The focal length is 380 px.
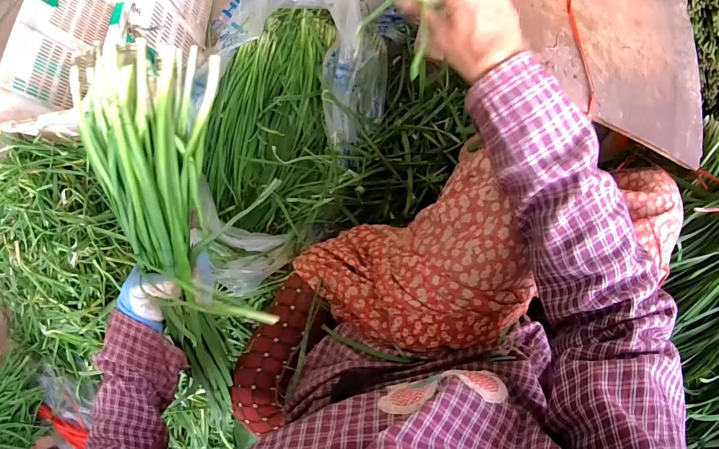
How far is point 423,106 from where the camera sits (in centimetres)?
69.2

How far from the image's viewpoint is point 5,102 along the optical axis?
0.547 metres

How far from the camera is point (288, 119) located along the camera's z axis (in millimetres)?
699

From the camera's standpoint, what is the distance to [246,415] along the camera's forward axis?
0.421 m

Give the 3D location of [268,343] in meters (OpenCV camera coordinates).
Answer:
(-0.111, 0.154, 0.463)

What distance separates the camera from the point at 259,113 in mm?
695

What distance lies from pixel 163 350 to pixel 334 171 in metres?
0.385

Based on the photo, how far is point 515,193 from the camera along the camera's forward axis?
31.5 cm

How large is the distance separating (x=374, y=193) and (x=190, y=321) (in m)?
0.376

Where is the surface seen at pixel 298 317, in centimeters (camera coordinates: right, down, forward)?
(-7.6, 12.2, 48.3)

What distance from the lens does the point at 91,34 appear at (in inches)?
30.56

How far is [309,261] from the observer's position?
51.0 cm

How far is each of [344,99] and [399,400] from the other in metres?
0.482

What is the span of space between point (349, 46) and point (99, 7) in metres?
0.837

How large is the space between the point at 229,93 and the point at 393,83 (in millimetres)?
342

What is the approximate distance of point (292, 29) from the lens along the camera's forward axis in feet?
2.299

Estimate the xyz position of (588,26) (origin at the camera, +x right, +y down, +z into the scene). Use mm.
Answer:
(305, -232, 371)
